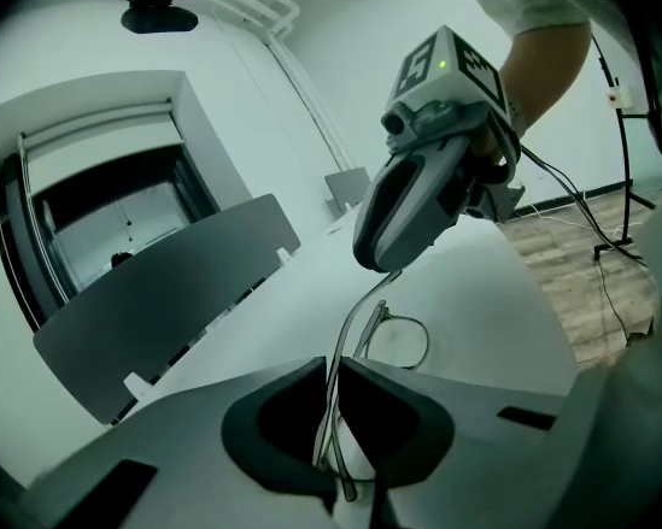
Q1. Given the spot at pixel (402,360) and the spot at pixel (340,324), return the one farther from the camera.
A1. When the spot at pixel (402,360) and the spot at pixel (340,324) are compared by camera distance, the farther is the spot at pixel (340,324).

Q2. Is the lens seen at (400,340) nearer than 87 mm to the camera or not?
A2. No.

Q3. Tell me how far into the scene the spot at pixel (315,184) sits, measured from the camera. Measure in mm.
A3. The scene depth at the spot at pixel (315,184) is 1138 mm.

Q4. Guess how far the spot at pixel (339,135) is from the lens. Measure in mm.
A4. The spot at pixel (339,135) has a depth from the camera of 1500 mm.

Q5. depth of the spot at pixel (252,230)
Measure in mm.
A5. The distance between the lens and the spot at pixel (252,230) is 585 mm.

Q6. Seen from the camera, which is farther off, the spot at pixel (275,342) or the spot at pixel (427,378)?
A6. Comparing the spot at pixel (275,342) with the spot at pixel (427,378), the object at greater depth is the spot at pixel (275,342).

